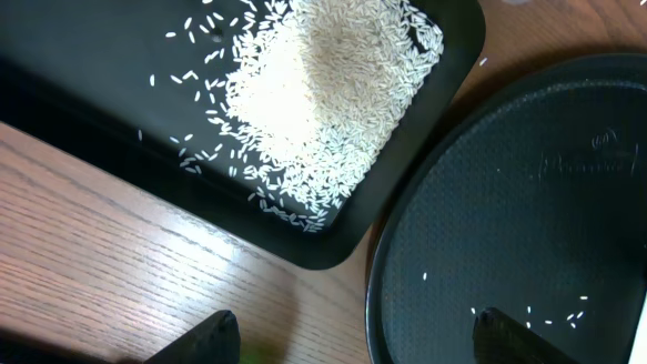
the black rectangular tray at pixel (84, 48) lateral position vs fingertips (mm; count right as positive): -157
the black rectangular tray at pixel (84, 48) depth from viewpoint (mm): 206
